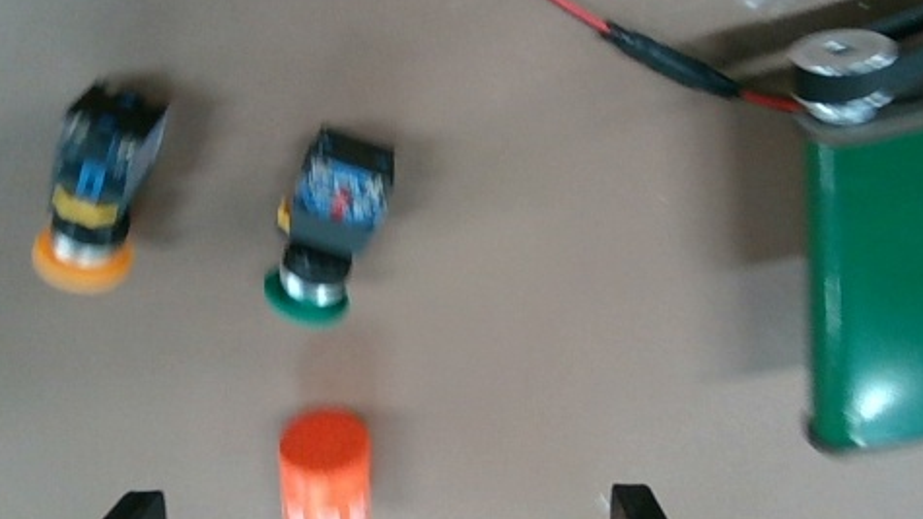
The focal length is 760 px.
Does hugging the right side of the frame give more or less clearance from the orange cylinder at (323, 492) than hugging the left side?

More.

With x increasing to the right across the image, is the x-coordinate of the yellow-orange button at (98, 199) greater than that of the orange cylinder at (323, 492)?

No.

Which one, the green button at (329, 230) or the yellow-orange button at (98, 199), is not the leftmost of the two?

The green button.

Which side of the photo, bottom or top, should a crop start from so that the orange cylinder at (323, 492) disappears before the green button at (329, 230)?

Bottom.

